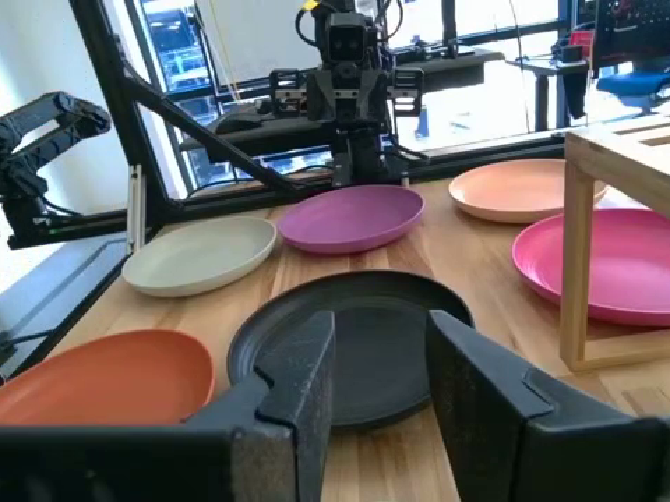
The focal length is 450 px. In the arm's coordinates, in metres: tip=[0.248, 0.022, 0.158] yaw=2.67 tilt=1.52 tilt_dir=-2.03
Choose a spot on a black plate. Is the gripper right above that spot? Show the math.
Black plate: at (378, 300)
Where the gripper would land: below the image
Offset right in the image: about -0.001 m
Offset up in the image: about 0.281 m
Image right, in the arm's axes = (cos(yaw), sin(yaw)) = (cos(2.67), sin(2.67)) = (-0.891, 0.454)
Image up, in the arm's axes = (-sin(yaw), cos(yaw)) = (-0.454, -0.891)
Move = offset right * image right + offset up * image up = -0.001 * (-0.891, 0.454) + 0.281 * (-0.454, -0.891) = (-0.127, -0.251) m
New position = tip + move = (0.248, 0.022) + (-0.127, -0.251) = (0.121, -0.229) m
Length of the move = sqrt((-0.127)^2 + (-0.251)^2) = 0.281 m
Lined up (within 0.02 m)? 0.281 >= 0.02, so no
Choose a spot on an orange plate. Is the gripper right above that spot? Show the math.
Orange plate: at (133, 378)
Where the gripper would land: below the image
Offset right in the image: about -0.218 m
Offset up in the image: about 0.214 m
Image right, in the arm's axes = (cos(yaw), sin(yaw)) = (cos(2.67), sin(2.67)) = (-0.891, 0.454)
Image up, in the arm's axes = (-sin(yaw), cos(yaw)) = (-0.454, -0.891)
Move = offset right * image right + offset up * image up = -0.218 * (-0.891, 0.454) + 0.214 * (-0.454, -0.891) = (0.097, -0.290) m
New position = tip + move = (0.248, 0.022) + (0.097, -0.290) = (0.345, -0.268) m
Length of the move = sqrt(0.097^2 + (-0.290)^2) = 0.306 m
Lined up (within 0.02 m)? 0.306 >= 0.02, so no
